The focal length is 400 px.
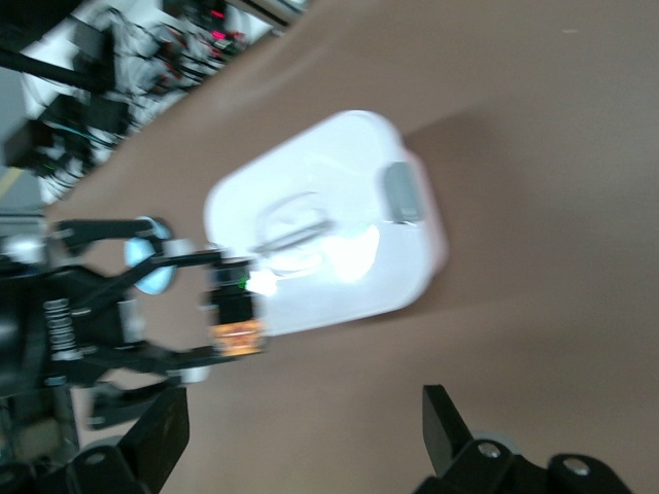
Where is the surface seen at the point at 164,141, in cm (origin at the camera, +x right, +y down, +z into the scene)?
(-38.8, -24.8, 91.7)

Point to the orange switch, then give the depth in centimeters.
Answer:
(237, 338), 29.8 centimeters

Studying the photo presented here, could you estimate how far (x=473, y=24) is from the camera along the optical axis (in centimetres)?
51.9

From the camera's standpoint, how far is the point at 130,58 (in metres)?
0.97

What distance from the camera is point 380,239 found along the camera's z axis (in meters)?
0.44

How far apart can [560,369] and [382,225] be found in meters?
0.29

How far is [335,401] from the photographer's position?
2.215ft

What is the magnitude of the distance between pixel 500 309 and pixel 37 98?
4.814 feet

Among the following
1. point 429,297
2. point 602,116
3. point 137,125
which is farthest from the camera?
point 137,125

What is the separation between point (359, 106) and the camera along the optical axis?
621mm

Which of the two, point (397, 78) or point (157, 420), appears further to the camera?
point (397, 78)

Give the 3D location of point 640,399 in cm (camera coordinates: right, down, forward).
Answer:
(34.3, 16.8, 43.9)

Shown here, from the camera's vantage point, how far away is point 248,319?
299mm

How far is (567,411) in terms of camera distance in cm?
47.9

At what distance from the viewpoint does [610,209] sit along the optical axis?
1.465 ft

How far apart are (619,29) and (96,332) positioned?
588 millimetres

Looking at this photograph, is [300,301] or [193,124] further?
[193,124]

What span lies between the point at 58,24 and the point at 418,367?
43.40 inches
